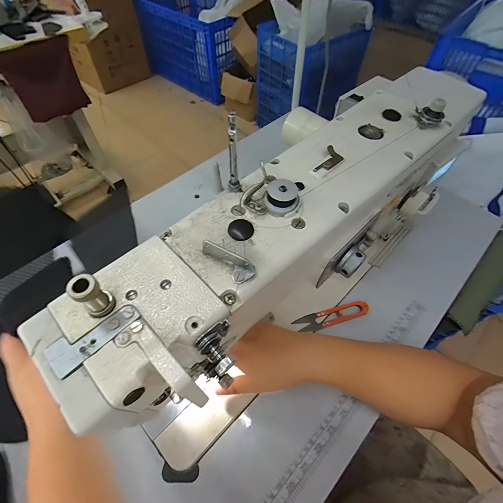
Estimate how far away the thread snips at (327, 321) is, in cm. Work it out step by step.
Opposite edges: (299, 330), (369, 306)
True span: about 11.3 cm
Span in the image = sqrt((369 - 299)^2 + (330 - 306)^2) = 74 px
Focal length: about 280 px
Distance = focal length * true span / span in the image = 280 * 11.3 / 74 = 42.8 cm
